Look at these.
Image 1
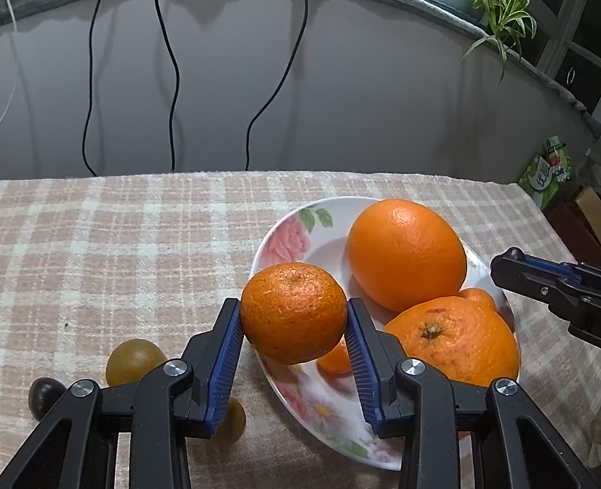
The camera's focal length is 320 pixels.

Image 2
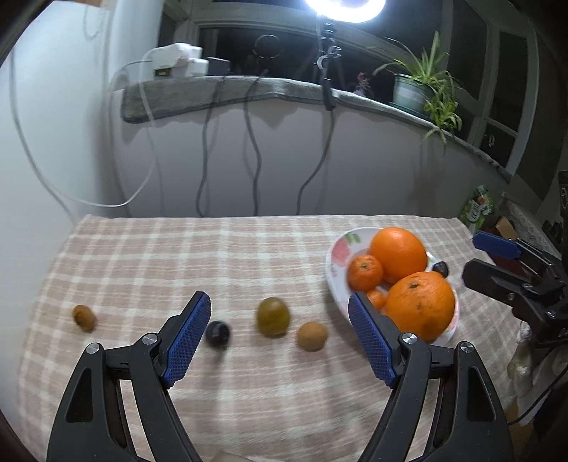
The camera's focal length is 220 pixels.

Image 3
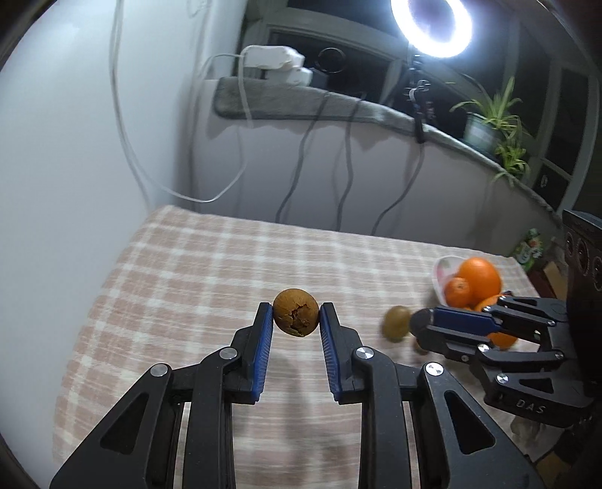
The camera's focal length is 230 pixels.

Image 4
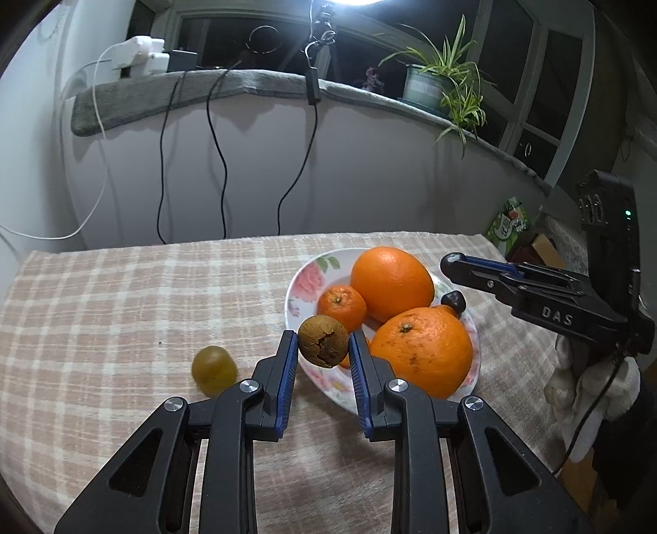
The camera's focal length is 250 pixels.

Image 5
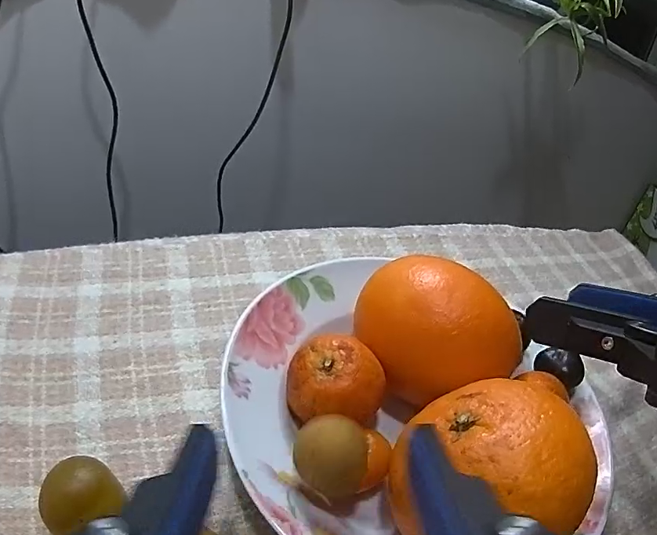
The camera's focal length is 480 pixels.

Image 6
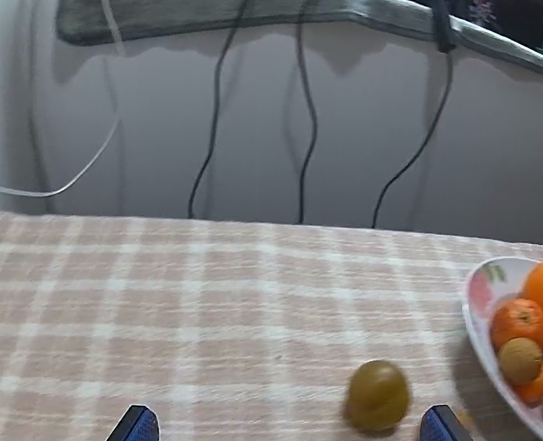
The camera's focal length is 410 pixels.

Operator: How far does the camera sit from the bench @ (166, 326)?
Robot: 8.5 inches.
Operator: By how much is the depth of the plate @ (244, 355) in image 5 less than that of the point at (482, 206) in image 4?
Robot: 19.5 inches.
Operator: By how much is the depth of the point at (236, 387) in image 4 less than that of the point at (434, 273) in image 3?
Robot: 7.0 inches.
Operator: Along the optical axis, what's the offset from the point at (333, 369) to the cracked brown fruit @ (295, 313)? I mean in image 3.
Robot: 1.5 inches.
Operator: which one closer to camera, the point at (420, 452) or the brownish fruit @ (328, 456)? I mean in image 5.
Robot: The point at (420, 452).
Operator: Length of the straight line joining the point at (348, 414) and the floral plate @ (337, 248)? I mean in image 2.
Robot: 6.9 inches.
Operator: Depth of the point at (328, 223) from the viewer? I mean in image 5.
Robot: 22.3 inches.
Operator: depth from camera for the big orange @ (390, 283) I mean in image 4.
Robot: 7.6 inches.
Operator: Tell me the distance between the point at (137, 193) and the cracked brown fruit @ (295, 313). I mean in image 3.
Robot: 10.8 inches.
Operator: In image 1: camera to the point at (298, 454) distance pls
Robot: 5.2 inches.
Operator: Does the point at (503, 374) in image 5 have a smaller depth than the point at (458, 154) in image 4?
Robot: Yes.
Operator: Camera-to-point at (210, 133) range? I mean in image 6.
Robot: 18.4 inches.
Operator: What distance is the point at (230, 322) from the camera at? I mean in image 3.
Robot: 7.8 inches.
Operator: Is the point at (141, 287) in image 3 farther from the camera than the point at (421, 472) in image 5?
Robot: Yes.
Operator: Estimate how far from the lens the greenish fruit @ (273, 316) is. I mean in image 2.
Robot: 6.9 inches.
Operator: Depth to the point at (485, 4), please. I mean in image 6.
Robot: 38.6 inches.
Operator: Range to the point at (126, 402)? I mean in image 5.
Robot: 7.4 inches.
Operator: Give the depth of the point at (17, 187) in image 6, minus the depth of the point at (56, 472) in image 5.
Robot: 10.9 inches.
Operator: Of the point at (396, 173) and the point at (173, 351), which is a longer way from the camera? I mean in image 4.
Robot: The point at (396, 173).
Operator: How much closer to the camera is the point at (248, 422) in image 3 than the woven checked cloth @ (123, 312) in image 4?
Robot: 1.7 inches.
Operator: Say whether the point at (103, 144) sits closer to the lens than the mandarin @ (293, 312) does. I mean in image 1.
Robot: No.
